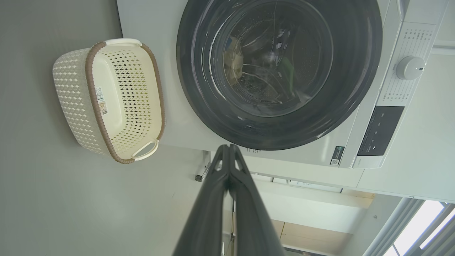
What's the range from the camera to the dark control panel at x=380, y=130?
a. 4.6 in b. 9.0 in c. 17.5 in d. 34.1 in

c. 17.5 in

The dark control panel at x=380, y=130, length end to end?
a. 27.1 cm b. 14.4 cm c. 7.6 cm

b. 14.4 cm

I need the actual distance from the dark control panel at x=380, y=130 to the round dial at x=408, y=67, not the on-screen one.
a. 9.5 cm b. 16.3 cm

b. 16.3 cm

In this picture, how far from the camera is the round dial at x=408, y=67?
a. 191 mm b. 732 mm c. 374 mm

c. 374 mm

